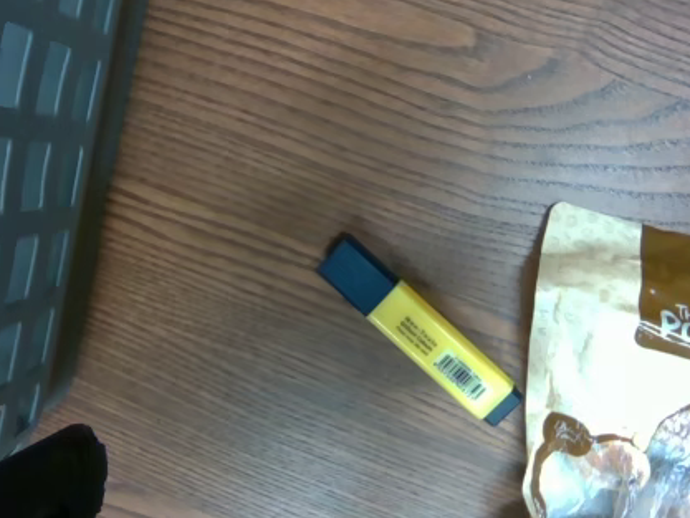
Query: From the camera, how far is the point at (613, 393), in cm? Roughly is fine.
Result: 23 centimeters.
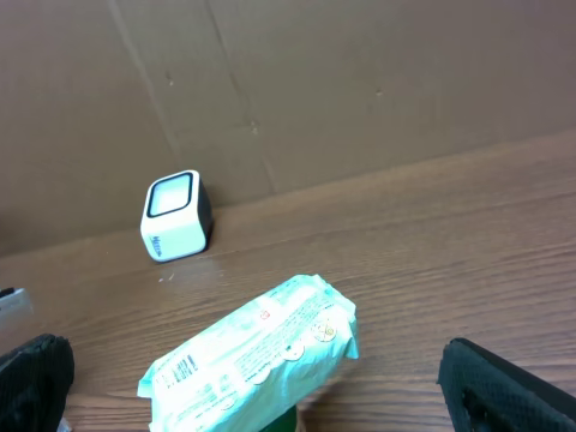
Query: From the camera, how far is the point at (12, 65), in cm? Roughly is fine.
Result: 60 centimeters.
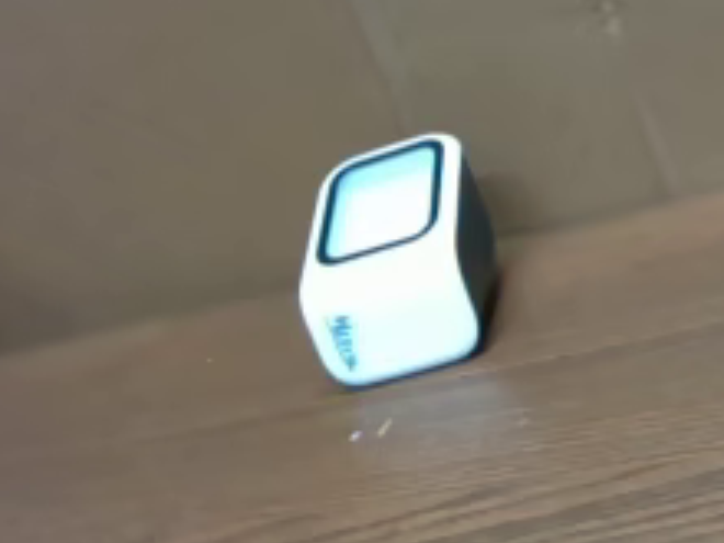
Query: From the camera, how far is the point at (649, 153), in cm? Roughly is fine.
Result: 62 centimeters.
